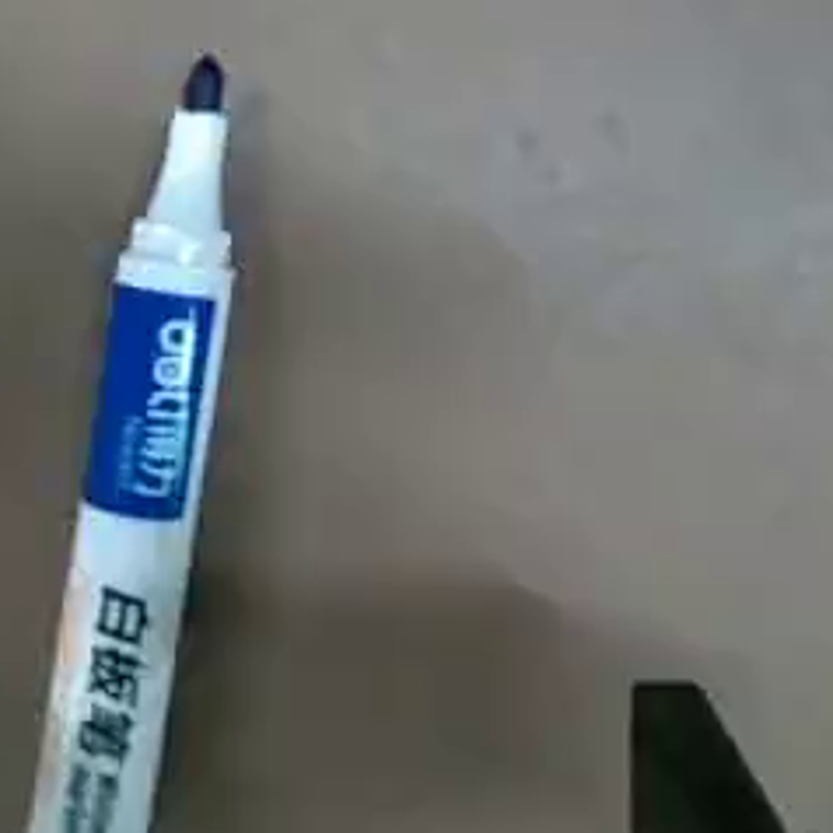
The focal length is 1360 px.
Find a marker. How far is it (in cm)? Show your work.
Position in the image: (131, 498)
Endpoints: (72, 551), (190, 570)
Span in the image = √((190 − 72)² + (570 − 551)²) = 120 px
Real span ≈ 1.5 cm
Depth = focal length × real span / span in the image = 1360 × 1.5 / 120 = 17.0 cm
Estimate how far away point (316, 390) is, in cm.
18.0
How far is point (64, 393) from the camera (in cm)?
18.0
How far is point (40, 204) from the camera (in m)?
0.180
